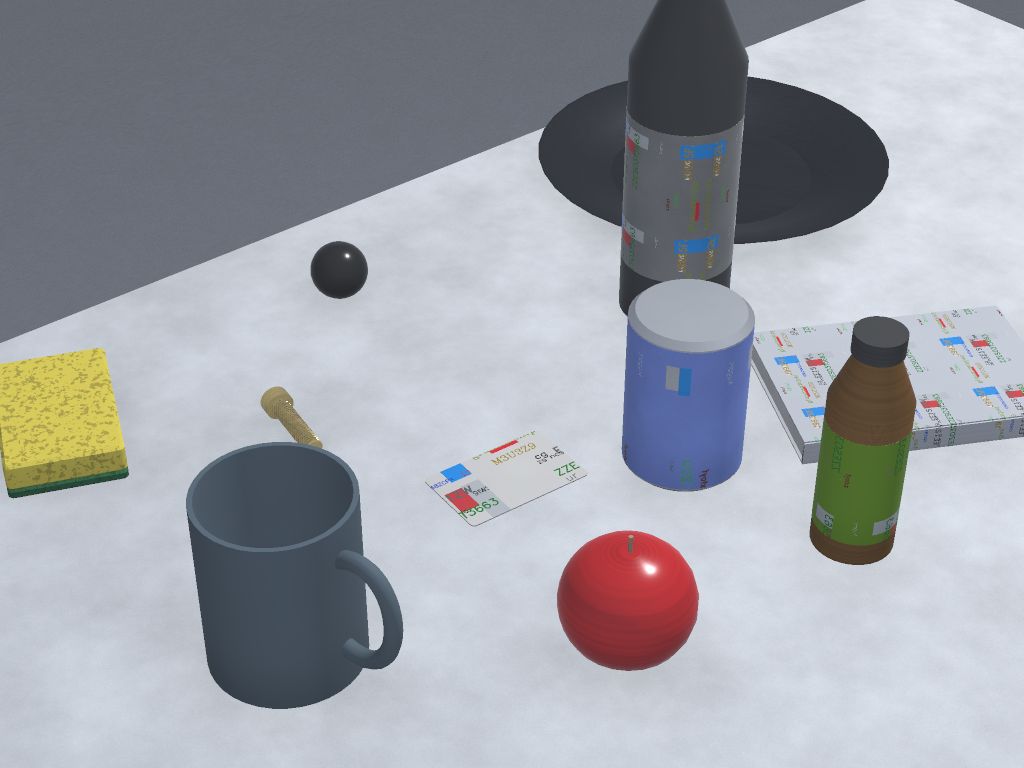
1. Guess how far the book located at column 941, row 365 is from the lens. Measure in mm. Roughly is fine. Answer in a sentence.
Relative to the camera, the book located at column 941, row 365 sits at a depth of 1180 mm.
2. distance camera the card located at column 505, row 478
Measure in mm. Roughly is fine. Answer in a sentence.
The card located at column 505, row 478 appears at a camera distance of 1112 mm.
3. I want to know how far the spot at column 932, row 563 is from the camera. Measure in mm. Roughly is fine. Answer in a sentence.
The z-distance from the camera to the spot at column 932, row 563 is 1051 mm.
4. Of the two, the ball located at column 339, row 270 and the spot at column 550, row 612, which is closest to the camera? Answer in a sentence.
When the ball located at column 339, row 270 and the spot at column 550, row 612 are compared by distance to the camera, the closer is the spot at column 550, row 612.
5. Report the point-to-point distance between the card located at column 505, row 478 and the mug located at column 292, row 594. Measure in mm. Roughly is fine. Answer in a sentence.
Going straight from the card located at column 505, row 478 to the mug located at column 292, row 594 covers 230 mm.
6. How far is the mug located at column 292, row 594 from me, looking through this camera? Measure in mm. Roughly is fine. Answer in a sentence.
The mug located at column 292, row 594 has a depth from the camera of 913 mm.
